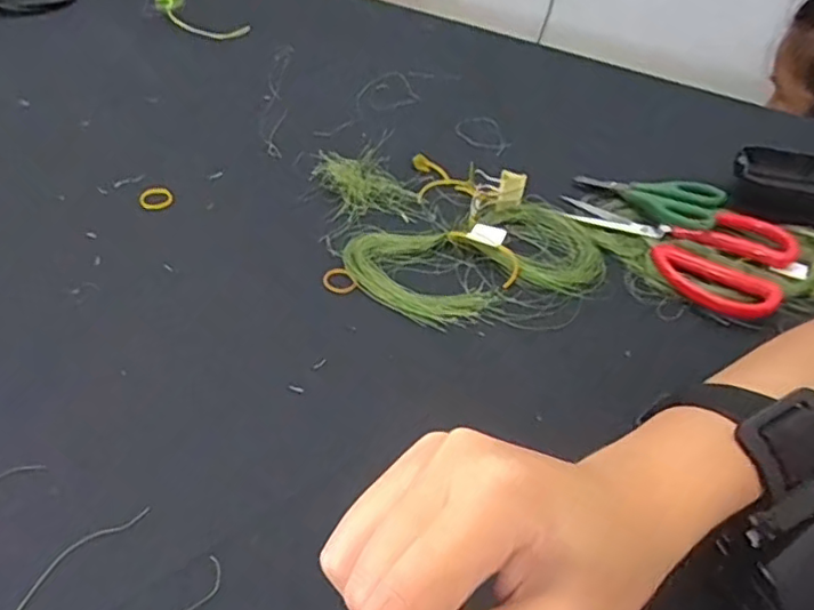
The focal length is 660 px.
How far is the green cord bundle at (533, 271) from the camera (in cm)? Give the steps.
Opposite edges: (356, 287), (598, 246)
Actual span ≈ 15.1 cm
Span in the image = √((598 - 356)² + (287 - 246)²) = 245 px
Distance = focal length × actual span / span in the image = 660 × 15.1 / 245 = 40.7 cm
